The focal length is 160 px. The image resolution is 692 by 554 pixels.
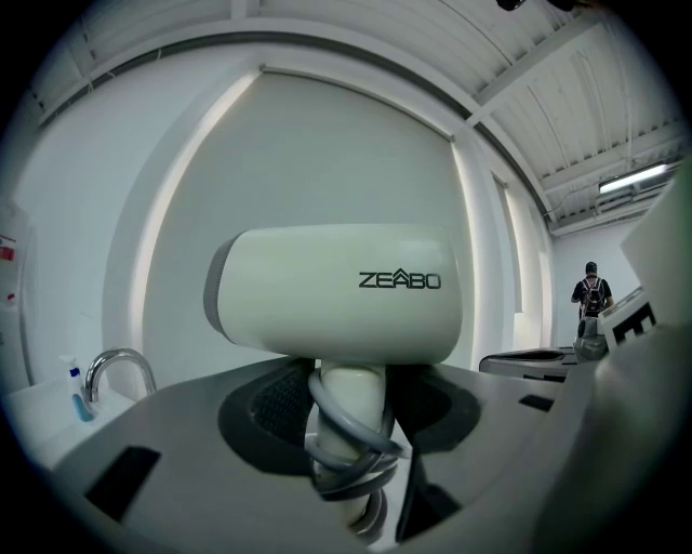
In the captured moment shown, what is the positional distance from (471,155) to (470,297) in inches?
40.66

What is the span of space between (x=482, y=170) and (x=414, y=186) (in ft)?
2.168

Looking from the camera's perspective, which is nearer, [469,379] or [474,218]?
[469,379]

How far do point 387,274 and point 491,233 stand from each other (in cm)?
114.3

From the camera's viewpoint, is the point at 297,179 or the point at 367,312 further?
the point at 297,179

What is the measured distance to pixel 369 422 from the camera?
0.065 metres

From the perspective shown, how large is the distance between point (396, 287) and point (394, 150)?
0.942m

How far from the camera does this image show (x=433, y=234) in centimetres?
6.9

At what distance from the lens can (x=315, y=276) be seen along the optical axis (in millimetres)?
65

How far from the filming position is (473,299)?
81.1 cm

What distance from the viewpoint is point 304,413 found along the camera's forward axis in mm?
76

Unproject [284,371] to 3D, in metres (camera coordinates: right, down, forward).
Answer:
(-0.028, 0.042, 0.064)

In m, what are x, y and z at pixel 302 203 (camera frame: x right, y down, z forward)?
(-0.153, -0.244, 0.514)

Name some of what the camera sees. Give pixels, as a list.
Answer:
- grey cord [349, 426]

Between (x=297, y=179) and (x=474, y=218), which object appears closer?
(x=297, y=179)

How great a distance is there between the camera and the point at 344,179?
58.1 cm

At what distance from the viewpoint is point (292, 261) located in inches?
2.65

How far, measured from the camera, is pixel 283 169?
1.654 feet
